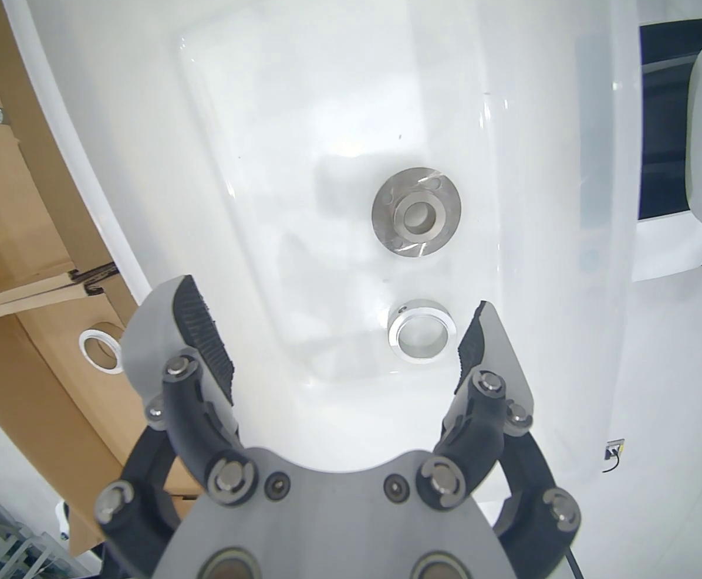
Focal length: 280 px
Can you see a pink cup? No.
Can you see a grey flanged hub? Yes.
